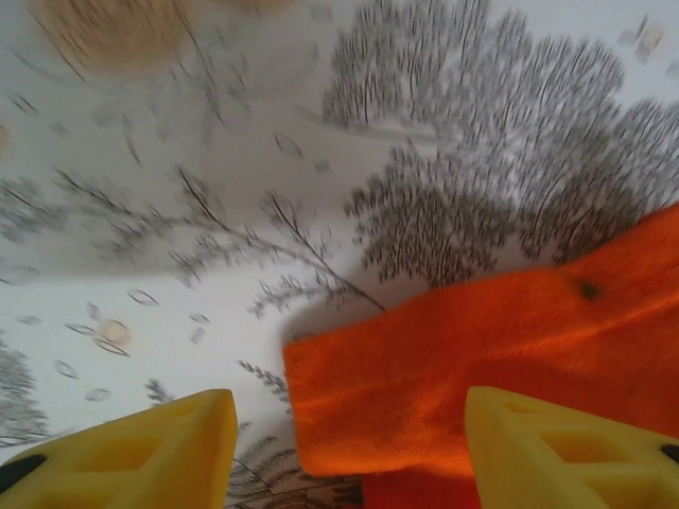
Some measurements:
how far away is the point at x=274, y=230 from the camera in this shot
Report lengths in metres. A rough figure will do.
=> 0.12 m
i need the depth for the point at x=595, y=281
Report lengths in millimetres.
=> 118 mm
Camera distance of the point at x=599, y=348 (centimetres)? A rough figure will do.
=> 11 cm
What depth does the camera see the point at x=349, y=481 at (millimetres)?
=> 142 mm
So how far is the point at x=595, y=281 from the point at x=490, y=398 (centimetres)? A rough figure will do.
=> 6 cm
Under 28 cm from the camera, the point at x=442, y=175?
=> yes
